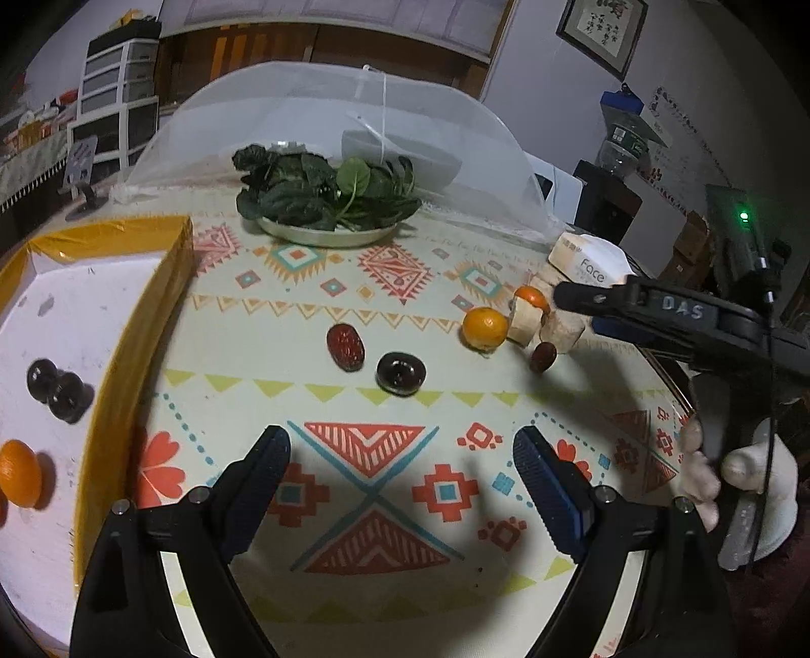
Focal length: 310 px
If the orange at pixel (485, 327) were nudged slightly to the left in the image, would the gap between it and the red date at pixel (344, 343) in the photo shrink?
yes
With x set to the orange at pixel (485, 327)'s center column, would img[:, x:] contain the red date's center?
no
